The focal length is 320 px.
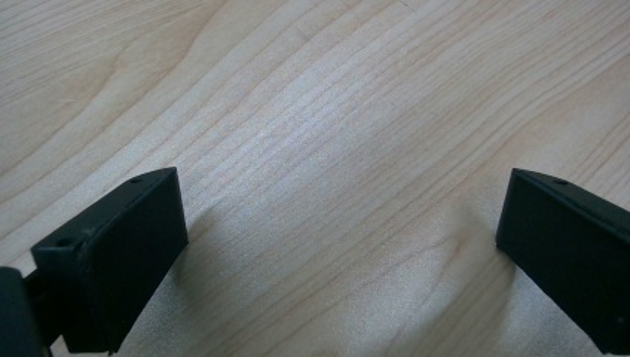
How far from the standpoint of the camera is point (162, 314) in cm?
8.8

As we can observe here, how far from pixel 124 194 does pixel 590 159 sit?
0.139 m

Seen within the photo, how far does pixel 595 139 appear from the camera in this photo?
0.111m

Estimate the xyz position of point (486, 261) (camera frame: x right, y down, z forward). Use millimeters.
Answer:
(50, 24, 94)

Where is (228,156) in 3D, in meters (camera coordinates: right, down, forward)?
(-0.029, -0.007, 0.108)

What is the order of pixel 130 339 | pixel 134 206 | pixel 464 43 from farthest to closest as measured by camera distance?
pixel 464 43 → pixel 130 339 → pixel 134 206

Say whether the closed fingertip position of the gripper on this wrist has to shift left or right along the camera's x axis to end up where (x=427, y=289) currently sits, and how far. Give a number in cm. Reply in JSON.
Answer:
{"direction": "right", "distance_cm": 2.2}

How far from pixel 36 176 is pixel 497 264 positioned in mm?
147

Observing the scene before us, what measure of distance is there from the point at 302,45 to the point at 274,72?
0.056 ft

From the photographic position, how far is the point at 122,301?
6.2cm

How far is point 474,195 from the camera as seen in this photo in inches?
4.03

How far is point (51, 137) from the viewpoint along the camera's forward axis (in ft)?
0.361

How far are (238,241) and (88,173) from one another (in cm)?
5.6

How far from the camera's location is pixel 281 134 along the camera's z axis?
11.1 centimetres

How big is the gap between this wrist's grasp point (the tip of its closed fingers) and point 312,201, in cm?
1.6

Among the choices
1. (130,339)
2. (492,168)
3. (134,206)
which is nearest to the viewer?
(134,206)

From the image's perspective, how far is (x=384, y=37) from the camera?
0.423ft

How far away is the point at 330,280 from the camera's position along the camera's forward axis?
0.301 feet

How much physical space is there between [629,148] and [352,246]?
102 millimetres

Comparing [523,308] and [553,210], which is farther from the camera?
[523,308]

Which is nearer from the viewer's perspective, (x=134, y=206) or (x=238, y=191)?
(x=134, y=206)

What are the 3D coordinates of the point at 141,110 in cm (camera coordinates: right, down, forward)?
(-6.2, -2.4, 11.5)

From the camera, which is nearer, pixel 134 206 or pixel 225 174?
pixel 134 206

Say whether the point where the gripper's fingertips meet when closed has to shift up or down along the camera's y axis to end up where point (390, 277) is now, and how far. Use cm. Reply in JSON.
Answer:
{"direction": "down", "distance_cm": 2.1}

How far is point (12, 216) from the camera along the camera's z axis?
0.325 feet

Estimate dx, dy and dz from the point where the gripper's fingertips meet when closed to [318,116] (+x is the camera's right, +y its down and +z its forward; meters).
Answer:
(-0.008, -0.029, 0.000)

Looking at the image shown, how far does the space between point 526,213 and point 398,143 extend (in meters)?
0.045
